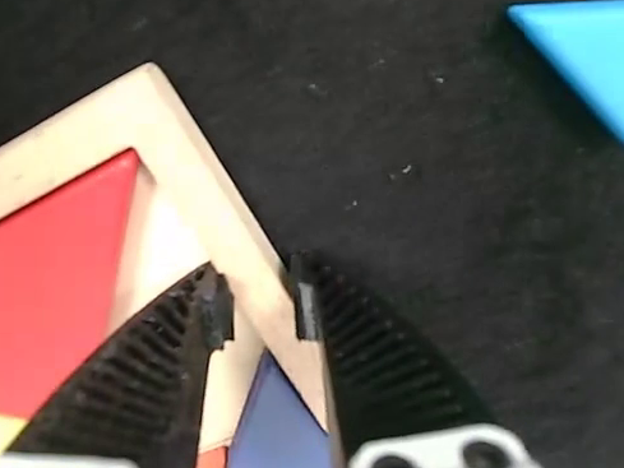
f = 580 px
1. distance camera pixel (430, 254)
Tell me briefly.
Pixel (430, 254) is at a depth of 127 millimetres.
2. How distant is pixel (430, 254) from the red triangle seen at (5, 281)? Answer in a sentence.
The vector from the red triangle seen at (5, 281) to pixel (430, 254) has a length of 91 millimetres.
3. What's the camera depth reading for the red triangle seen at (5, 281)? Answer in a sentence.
The distance from the camera to the red triangle seen at (5, 281) is 122 millimetres.
